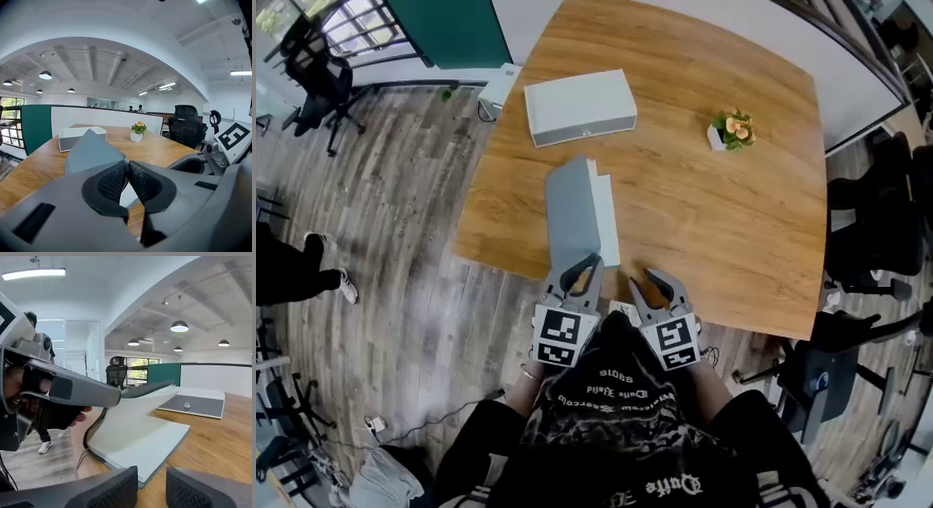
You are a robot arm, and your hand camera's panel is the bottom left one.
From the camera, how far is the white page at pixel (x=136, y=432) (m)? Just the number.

0.261

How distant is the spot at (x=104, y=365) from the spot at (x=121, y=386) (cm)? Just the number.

161.4

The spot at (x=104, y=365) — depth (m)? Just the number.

3.769

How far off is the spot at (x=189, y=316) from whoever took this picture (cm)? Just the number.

443.9

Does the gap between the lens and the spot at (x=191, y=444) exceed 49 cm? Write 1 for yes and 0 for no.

0

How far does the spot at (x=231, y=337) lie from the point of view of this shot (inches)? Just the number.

161.6

